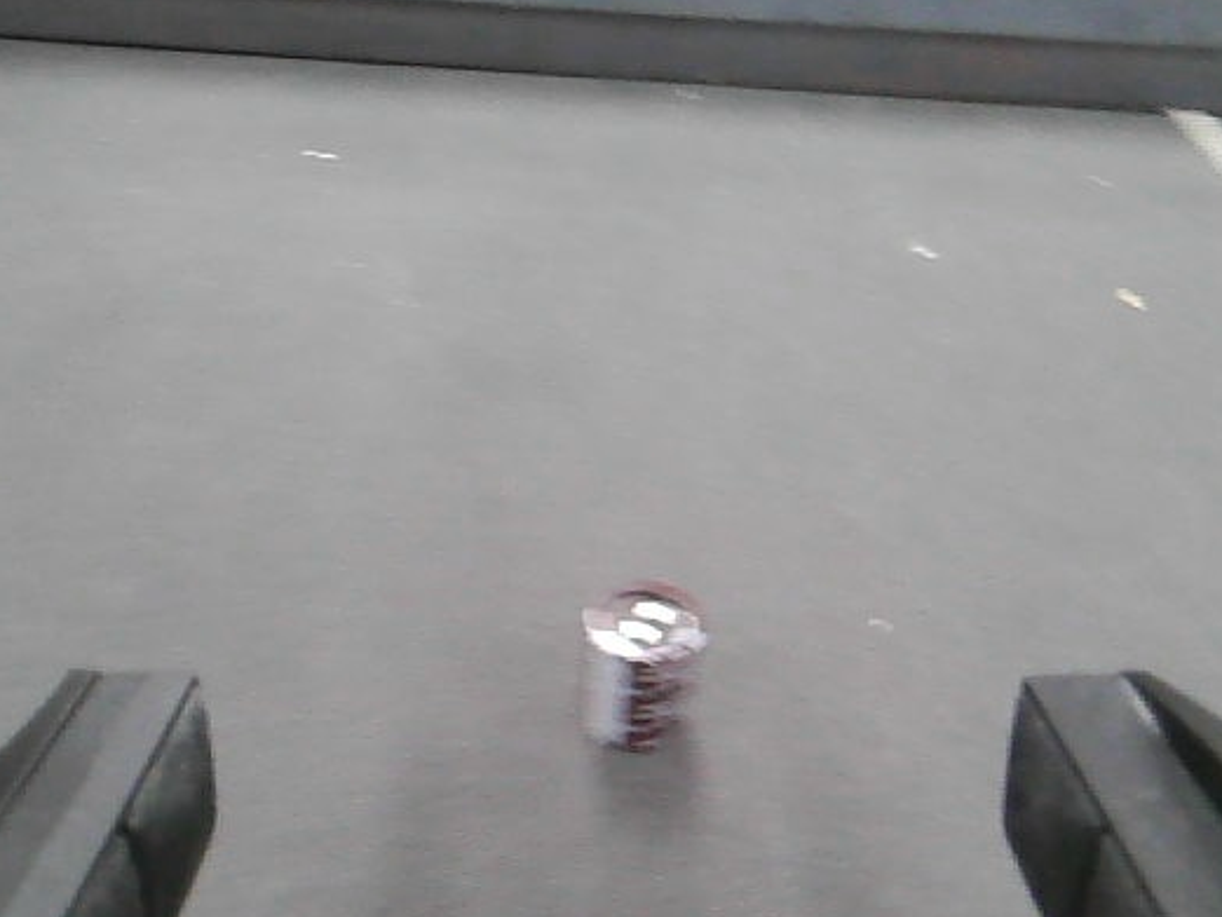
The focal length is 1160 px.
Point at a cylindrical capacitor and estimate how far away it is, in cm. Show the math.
Position in the image: (646, 639)
Endpoints: (644, 582), (647, 749)
Apparent size = √((647 - 644)² + (749 - 582)²) = 167 px
Actual size ≈ 4.9 cm
Distance from the camera = focal length · actual size / apparent size = 1160 · 4.9 / 167 = 34.0 cm
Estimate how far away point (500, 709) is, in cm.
35.5
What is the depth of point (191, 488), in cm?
42.4
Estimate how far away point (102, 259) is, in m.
0.540
